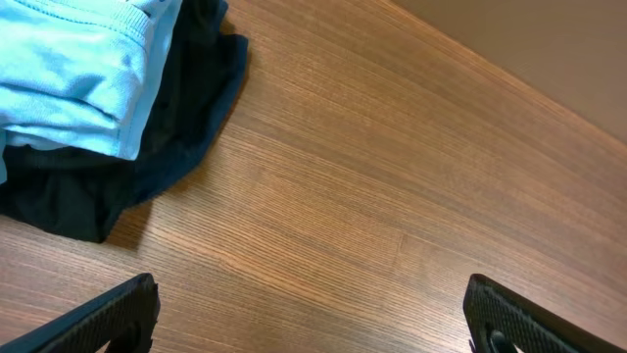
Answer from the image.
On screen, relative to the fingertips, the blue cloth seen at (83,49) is higher.
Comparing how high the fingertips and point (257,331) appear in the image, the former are higher.
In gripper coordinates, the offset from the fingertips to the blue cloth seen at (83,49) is 12.1 centimeters left, 6.0 centimeters up and 10.7 centimeters forward.
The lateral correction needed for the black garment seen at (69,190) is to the left.
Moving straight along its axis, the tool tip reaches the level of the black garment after 10.9 centimeters.
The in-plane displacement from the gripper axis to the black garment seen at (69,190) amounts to 15.9 centimeters left and 2.6 centimeters down.
